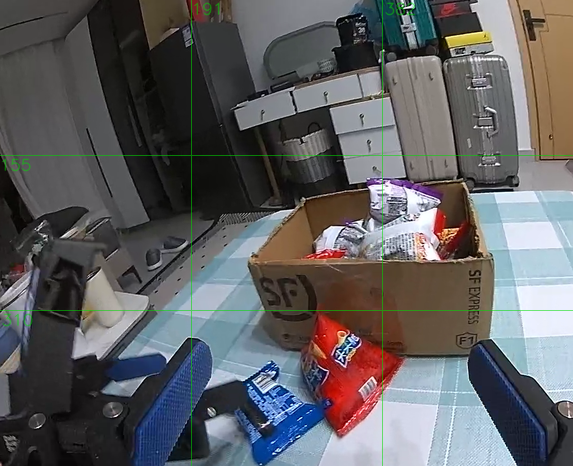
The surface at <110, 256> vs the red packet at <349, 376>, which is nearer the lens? The red packet at <349, 376> sits closer.
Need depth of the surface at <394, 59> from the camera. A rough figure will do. The surface at <394, 59> sits about 143 cm away.
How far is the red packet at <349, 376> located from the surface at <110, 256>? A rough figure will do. Around 182 cm, point to point.
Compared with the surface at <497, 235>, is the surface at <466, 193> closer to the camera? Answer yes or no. Yes.
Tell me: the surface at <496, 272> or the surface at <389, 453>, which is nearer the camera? Pretty sure it's the surface at <389, 453>.
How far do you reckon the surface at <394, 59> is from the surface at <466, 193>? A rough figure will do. Best guess: 151 cm.
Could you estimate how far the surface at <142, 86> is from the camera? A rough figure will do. I'd say 224 cm.
